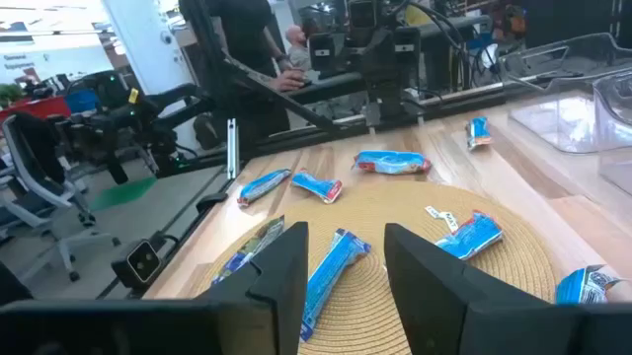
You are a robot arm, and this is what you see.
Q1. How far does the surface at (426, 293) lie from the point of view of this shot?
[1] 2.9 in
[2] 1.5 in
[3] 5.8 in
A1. [1]

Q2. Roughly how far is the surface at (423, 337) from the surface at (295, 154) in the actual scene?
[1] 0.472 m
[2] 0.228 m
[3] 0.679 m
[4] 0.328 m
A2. [3]

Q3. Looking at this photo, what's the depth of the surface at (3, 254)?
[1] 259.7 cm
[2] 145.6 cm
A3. [1]

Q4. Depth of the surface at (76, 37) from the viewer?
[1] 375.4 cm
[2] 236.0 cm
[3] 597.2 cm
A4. [1]

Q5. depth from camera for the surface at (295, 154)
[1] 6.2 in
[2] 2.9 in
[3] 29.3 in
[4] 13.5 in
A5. [3]

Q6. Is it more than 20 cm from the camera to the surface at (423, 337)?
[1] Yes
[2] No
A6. [2]

